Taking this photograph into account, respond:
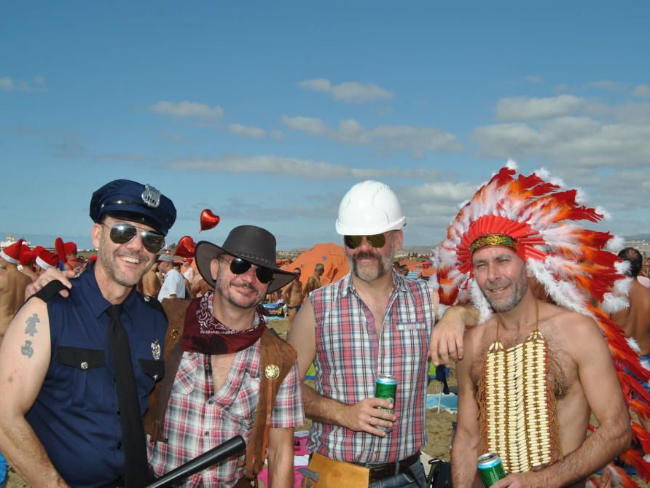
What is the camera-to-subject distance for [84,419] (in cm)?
249

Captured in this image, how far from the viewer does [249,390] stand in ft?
9.61

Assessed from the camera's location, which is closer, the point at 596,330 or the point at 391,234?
the point at 596,330

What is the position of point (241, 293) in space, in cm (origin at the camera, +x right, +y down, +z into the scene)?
(-46, 27, 303)

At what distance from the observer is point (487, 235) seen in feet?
9.90

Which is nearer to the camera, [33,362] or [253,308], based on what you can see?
[33,362]

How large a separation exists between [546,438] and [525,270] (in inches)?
33.4

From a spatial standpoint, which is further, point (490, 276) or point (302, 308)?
point (302, 308)

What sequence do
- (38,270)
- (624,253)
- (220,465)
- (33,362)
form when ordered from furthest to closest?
1. (38,270)
2. (624,253)
3. (220,465)
4. (33,362)

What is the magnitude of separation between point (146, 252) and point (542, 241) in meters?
2.10

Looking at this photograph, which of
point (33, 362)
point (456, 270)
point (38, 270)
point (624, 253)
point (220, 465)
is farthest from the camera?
point (38, 270)

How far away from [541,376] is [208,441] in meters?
1.72

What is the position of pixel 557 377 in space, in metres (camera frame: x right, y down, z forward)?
(1.18, 0.68, 2.86)

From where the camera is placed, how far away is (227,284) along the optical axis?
305 centimetres

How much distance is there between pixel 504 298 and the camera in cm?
291

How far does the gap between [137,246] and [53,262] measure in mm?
7996

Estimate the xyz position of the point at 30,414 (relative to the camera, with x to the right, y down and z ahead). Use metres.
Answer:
(-1.32, 0.76, 2.47)

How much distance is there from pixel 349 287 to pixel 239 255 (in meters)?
0.78

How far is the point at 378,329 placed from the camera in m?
3.38

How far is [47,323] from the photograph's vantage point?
243 cm

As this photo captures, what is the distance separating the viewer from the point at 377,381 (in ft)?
9.34

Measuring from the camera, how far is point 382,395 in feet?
9.25

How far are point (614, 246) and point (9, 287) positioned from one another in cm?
923
